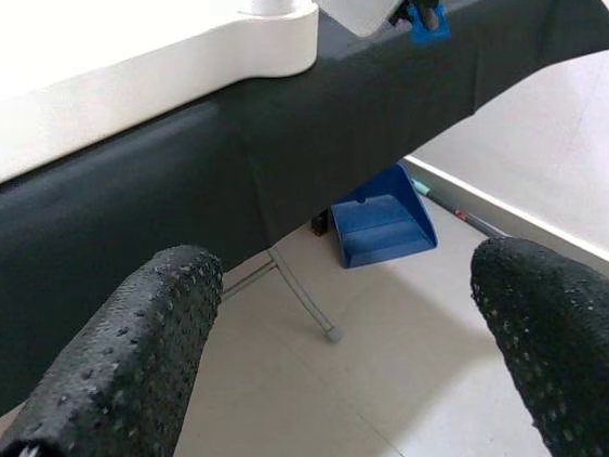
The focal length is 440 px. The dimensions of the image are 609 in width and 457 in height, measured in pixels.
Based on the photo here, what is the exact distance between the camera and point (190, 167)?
253mm

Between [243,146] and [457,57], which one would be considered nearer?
[243,146]

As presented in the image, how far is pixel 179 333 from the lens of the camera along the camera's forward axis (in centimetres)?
7.6

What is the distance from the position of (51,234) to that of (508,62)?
0.435 metres

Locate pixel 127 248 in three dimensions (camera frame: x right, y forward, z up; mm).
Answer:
(-99, 247, -11)

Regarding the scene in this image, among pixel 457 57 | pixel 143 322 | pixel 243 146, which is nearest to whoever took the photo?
pixel 143 322

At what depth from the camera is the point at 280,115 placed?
276 mm

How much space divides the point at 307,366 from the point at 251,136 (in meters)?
0.734

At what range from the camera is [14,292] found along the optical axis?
0.221 meters

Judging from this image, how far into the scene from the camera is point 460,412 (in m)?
0.845

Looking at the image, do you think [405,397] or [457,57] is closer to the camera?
[457,57]

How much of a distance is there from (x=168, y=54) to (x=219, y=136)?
51 millimetres

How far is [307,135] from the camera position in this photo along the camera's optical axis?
0.972ft

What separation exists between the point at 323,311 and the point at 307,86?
780 mm

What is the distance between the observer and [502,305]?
0.087 meters

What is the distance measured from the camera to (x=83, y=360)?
0.061 m

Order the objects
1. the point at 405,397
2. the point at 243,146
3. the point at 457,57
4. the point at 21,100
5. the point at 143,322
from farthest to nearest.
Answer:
the point at 405,397, the point at 457,57, the point at 243,146, the point at 21,100, the point at 143,322

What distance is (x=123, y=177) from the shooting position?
23.4 centimetres

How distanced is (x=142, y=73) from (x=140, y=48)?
13 mm

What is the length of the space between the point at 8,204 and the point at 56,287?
49 mm

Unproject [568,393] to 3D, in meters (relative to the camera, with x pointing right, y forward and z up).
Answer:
(0.041, 0.067, -0.026)

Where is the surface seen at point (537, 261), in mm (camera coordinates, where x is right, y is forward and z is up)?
(44, 82, -6)

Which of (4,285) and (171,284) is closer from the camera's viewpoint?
(171,284)
